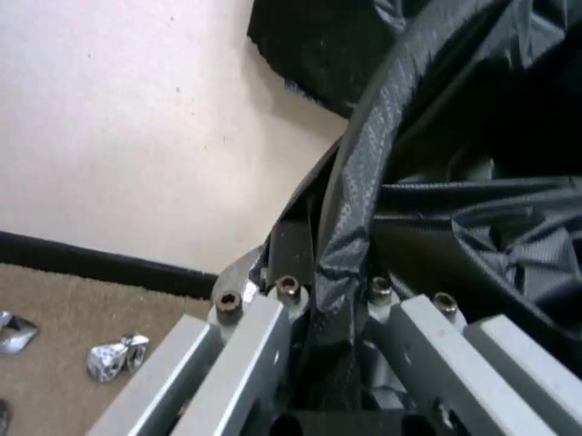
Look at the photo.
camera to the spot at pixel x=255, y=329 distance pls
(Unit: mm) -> 82 millimeters.
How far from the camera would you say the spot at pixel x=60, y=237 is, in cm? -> 52.6 centimeters.
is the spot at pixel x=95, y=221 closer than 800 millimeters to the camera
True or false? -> True.
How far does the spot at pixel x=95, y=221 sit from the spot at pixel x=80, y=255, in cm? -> 7.1 centimeters.
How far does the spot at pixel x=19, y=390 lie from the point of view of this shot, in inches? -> 17.3 inches.
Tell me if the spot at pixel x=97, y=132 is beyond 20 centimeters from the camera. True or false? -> True.
